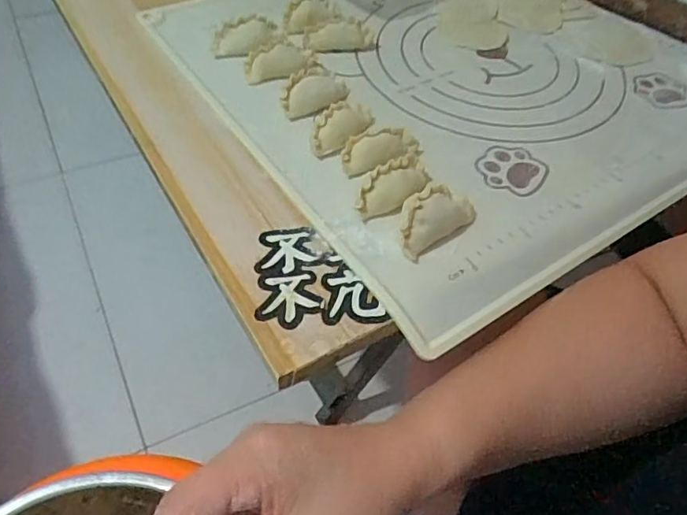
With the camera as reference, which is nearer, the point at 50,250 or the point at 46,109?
the point at 50,250

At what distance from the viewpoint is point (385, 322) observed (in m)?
0.320

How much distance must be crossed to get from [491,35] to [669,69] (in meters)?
0.160

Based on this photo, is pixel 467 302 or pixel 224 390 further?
pixel 224 390

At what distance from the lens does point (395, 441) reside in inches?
10.72

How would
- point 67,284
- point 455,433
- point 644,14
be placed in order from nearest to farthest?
point 455,433, point 644,14, point 67,284

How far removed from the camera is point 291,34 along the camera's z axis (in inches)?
19.63

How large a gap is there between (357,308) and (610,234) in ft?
0.605

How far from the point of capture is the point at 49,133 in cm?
117.0

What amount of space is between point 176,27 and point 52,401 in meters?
0.592

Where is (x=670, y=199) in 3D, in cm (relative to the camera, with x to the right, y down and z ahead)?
(23.4, -4.1, 40.4)

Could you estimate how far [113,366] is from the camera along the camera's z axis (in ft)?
2.875

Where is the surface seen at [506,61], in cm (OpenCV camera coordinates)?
(14.2, -17.2, 49.7)

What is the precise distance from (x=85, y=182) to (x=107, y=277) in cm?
21.4

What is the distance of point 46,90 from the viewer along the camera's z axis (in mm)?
1255

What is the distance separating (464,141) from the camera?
42.1 cm

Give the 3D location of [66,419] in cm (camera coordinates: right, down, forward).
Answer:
(-39.4, 23.1, 83.1)

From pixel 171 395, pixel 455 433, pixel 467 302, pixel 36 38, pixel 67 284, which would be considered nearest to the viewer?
pixel 455 433

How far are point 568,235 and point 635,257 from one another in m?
0.042

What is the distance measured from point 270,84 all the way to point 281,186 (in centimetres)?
11.9

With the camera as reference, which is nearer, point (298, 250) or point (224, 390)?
point (298, 250)

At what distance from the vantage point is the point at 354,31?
1.585 feet

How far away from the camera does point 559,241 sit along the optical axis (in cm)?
36.7
